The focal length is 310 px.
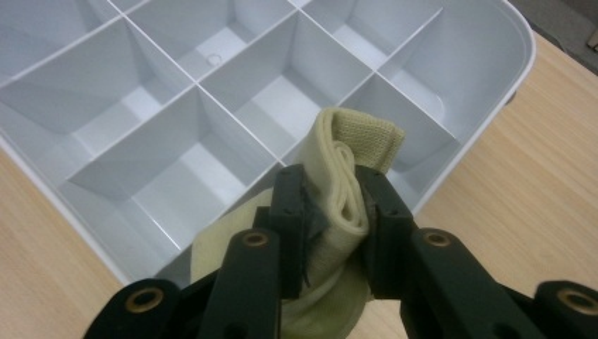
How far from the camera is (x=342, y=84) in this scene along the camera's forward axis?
0.676ft

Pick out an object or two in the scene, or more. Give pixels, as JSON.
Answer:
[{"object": "folded cream cloth", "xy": [353, 151]}]

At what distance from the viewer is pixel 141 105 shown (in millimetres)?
213

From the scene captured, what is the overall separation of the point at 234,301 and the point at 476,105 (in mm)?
218

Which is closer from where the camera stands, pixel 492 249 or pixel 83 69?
pixel 83 69

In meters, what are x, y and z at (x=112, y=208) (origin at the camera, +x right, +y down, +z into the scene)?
(-0.099, 0.021, 0.162)

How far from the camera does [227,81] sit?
185 millimetres

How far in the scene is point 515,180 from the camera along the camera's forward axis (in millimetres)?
229

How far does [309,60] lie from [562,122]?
8.50 inches

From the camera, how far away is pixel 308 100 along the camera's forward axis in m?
0.23

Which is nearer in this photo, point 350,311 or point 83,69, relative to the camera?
point 350,311

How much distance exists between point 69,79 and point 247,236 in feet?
0.56

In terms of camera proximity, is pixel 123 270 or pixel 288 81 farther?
pixel 288 81

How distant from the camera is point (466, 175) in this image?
226mm

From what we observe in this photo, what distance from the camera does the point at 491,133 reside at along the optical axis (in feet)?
0.79

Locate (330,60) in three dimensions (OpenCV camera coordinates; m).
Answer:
(0.021, -0.070, 0.197)

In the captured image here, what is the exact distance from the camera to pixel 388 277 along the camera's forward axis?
74 millimetres

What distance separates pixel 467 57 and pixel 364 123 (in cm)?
15.8
